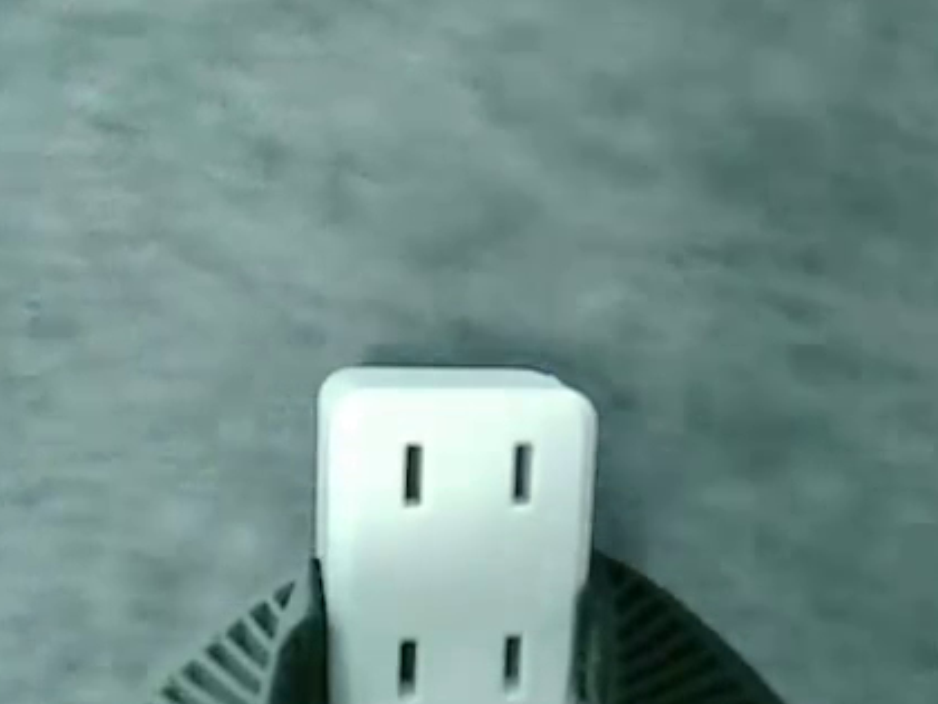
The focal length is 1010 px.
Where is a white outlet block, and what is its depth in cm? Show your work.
Pixel: (454, 550)
Endpoints: (325, 587), (582, 592)
Span in the image = √((582 - 325)² + (592 - 587)²) = 257 px
Real span ≈ 2.9 cm
Distance from the camera = focal length × real span / span in the image = 1010 × 2.9 / 257 = 11.4 cm
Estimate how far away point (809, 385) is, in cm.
15.0
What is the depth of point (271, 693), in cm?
9.6
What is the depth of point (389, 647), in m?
0.114
